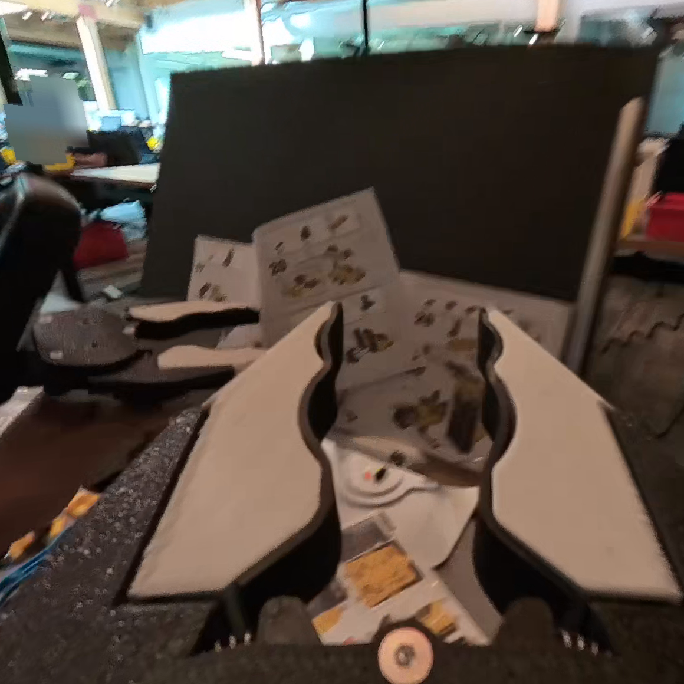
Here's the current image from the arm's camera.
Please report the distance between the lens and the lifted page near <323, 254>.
About 34.9 cm.

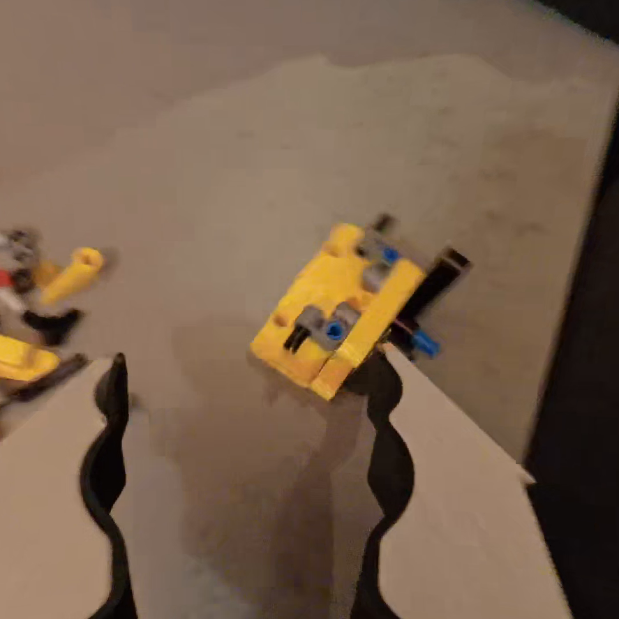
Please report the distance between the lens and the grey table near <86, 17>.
About 22.4 cm.

